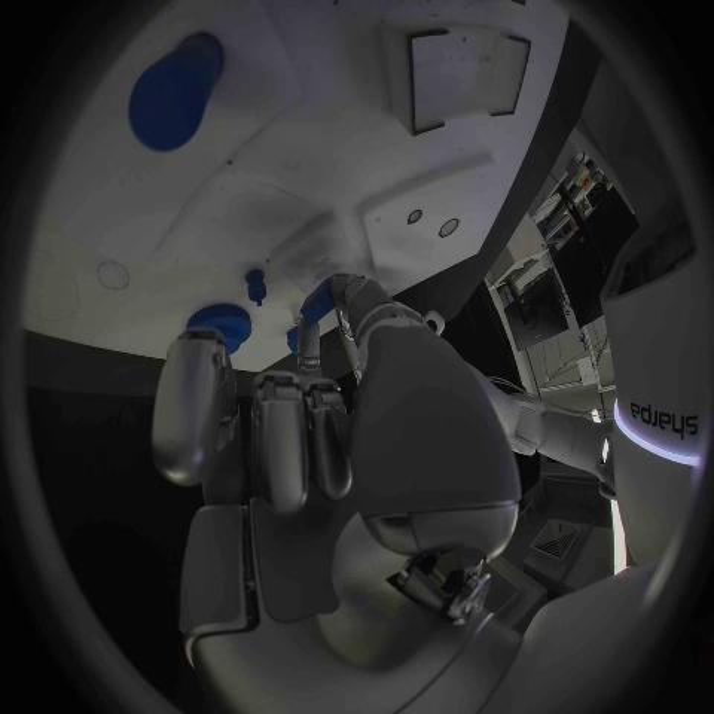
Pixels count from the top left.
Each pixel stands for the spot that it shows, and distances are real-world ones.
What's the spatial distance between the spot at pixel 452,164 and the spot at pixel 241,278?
The distance is about 0.17 m.
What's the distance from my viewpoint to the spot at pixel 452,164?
Around 0.11 m.
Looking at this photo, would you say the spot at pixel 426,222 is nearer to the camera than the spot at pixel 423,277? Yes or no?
yes
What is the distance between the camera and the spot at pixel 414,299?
0.33 m, roughly.
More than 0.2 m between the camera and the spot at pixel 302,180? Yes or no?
no
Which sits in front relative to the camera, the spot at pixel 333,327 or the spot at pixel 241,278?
The spot at pixel 241,278 is in front.
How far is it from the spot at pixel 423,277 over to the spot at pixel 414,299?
I get 0.08 m.
